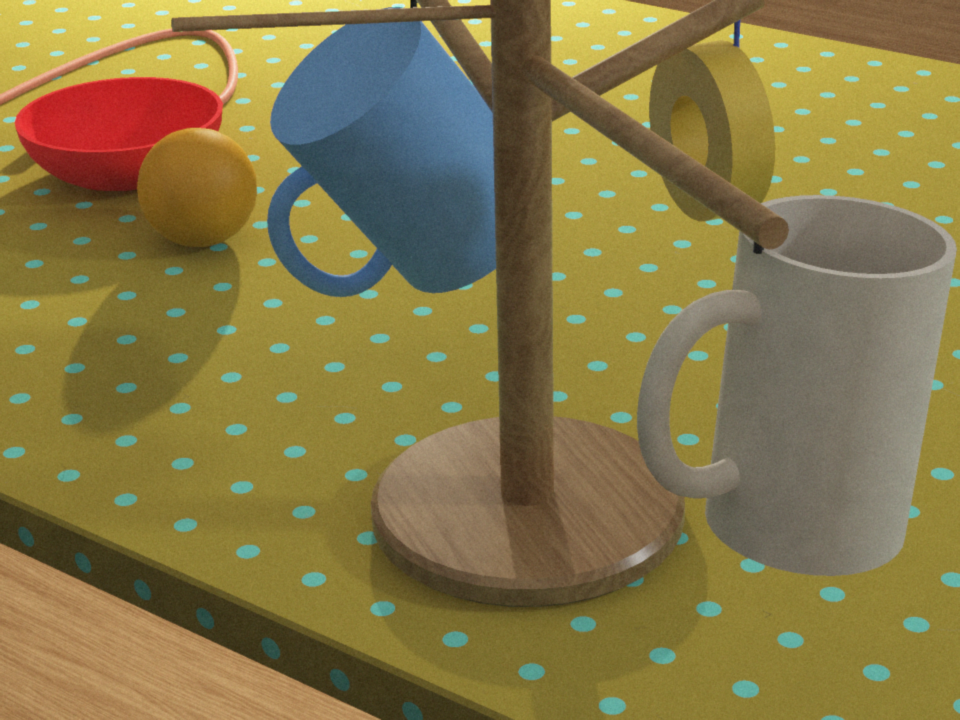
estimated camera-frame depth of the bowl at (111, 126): 1185 mm
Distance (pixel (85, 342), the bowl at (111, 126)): 269 mm
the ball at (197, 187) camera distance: 1013 mm
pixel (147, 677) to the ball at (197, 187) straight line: 1219 mm
